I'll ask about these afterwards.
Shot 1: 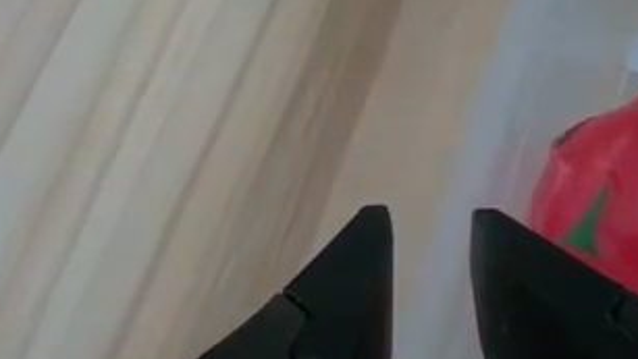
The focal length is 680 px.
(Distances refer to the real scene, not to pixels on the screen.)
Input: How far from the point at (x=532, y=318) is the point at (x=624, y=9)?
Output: 6.2 in
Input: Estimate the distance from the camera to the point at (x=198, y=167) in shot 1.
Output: 9.4 in
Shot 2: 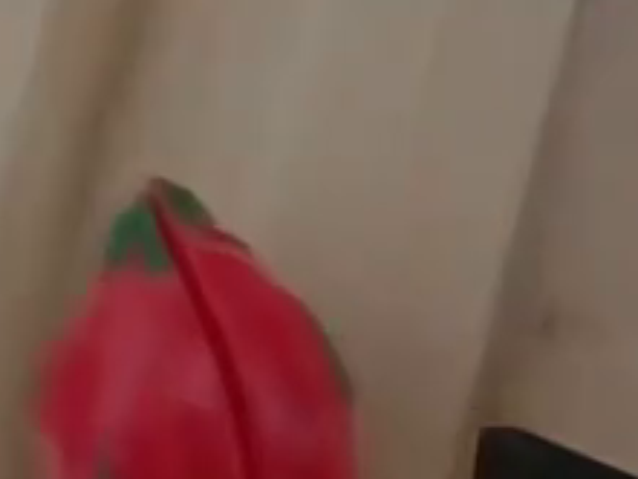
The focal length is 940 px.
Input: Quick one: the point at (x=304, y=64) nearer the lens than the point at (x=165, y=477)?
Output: nope
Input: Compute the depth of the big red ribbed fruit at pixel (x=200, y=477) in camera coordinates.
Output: 4.9 in
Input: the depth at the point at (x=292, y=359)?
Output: 5.2 in
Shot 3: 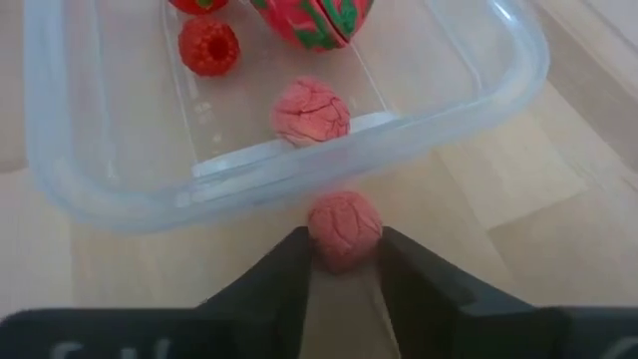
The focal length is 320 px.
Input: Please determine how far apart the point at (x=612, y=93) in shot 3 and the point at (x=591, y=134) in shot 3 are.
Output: 1.0 in
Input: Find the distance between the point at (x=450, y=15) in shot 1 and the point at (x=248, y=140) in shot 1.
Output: 3.2 in
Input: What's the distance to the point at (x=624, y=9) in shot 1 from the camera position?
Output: 7.8 in
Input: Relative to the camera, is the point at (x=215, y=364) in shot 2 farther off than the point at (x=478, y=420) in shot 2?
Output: nope
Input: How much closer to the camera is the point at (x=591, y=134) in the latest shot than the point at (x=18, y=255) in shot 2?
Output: 1.5 in
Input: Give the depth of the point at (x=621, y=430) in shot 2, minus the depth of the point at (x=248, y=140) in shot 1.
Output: -2.5 in
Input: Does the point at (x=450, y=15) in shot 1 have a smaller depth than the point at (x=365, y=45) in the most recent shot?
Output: nope
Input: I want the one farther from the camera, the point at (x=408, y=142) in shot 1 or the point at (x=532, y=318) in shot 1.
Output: the point at (x=408, y=142) in shot 1
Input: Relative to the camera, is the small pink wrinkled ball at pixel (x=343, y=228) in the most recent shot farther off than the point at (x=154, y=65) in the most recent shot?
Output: nope
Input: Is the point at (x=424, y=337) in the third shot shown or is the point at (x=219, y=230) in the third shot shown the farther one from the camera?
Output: the point at (x=219, y=230) in the third shot shown
